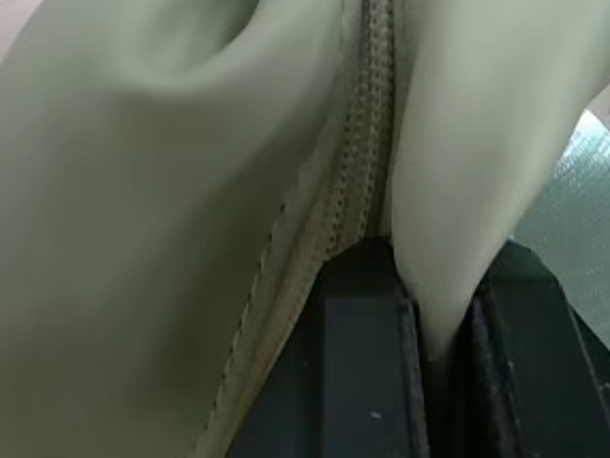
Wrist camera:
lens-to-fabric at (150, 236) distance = 0.09 metres.
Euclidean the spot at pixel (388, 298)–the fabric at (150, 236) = 0.03 metres.
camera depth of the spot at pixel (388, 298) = 0.07 metres.
